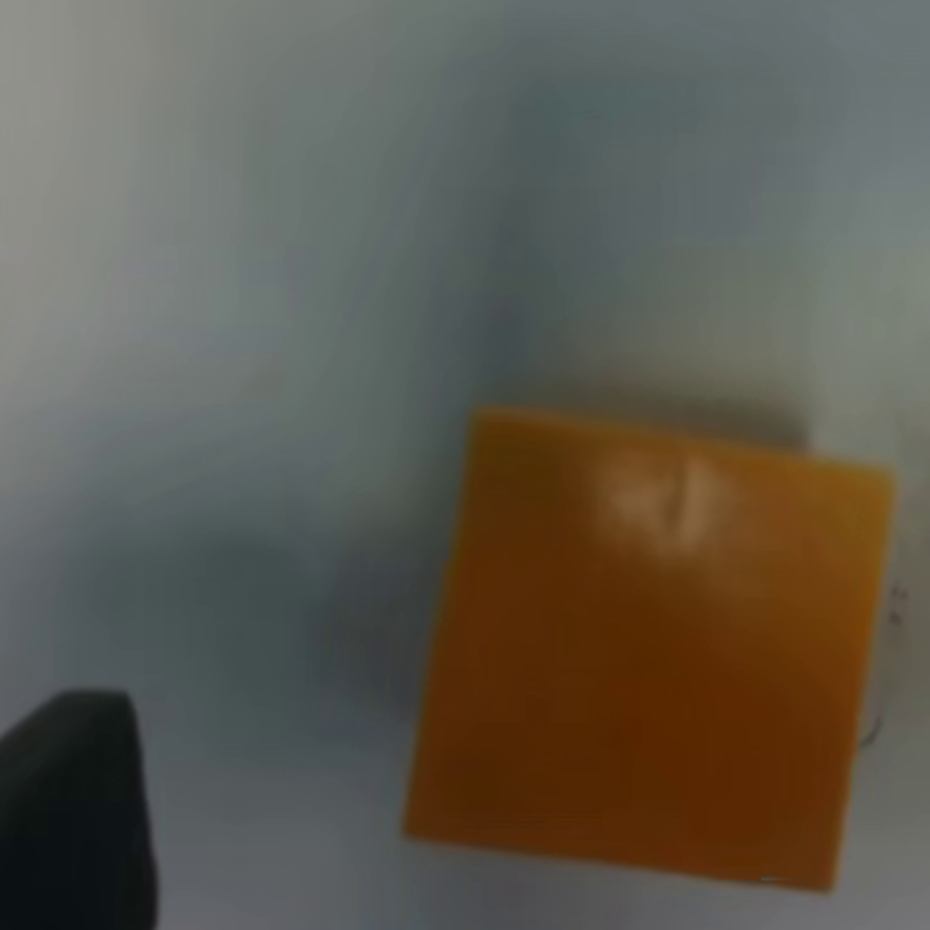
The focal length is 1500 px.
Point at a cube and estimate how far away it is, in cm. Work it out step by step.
Position in the image: (653, 648)
Edge pixels: (438, 619), (863, 681)
Apparent span = √((863 − 438)² + (681 − 619)²) = 429 px
Actual span ≈ 4.0 cm
Depth = focal length × actual span ÷ apparent span = 1500 × 4.0 ÷ 429 = 14.0 cm
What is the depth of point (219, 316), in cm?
15.9
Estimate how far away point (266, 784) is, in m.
0.16
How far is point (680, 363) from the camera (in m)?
0.16
